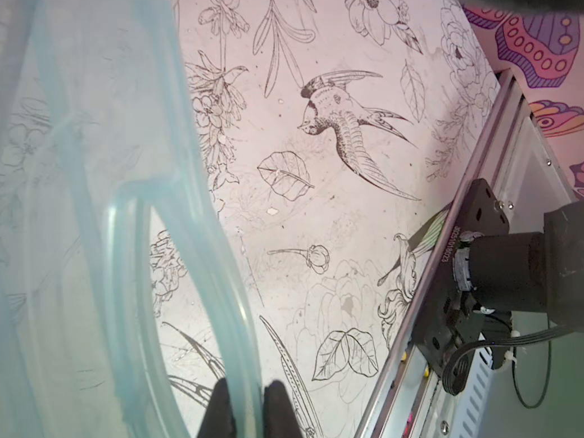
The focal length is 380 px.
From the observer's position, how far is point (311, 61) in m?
0.29

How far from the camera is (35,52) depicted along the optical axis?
0.16 metres

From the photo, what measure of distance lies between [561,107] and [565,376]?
320mm

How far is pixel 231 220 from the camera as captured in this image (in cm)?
22.8

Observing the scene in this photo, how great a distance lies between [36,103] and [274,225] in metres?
0.15

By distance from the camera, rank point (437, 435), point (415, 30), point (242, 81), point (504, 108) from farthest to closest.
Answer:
point (504, 108) → point (415, 30) → point (437, 435) → point (242, 81)

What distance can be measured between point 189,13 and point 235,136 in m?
0.08

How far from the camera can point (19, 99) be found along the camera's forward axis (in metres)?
0.16

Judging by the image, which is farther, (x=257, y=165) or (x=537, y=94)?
(x=537, y=94)

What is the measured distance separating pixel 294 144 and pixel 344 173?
0.05 m

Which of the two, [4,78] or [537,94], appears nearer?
[4,78]

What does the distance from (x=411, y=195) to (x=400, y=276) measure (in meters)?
0.07

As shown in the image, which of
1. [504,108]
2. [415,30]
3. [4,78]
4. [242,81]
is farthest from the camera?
[504,108]

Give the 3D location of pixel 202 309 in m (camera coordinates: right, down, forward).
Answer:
(-0.051, 0.047, 0.211)

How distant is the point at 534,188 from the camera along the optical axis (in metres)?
0.53

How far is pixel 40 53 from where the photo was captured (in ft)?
0.54

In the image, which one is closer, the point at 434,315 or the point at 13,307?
the point at 13,307

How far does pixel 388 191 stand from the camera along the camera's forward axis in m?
0.33

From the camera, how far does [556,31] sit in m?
0.48

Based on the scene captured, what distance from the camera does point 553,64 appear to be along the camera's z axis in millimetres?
501

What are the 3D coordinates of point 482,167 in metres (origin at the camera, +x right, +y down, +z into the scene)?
(0.211, -0.056, 0.445)

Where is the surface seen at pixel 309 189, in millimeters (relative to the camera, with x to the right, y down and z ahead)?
(11, -20, 272)

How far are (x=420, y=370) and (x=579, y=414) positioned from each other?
1.100 ft
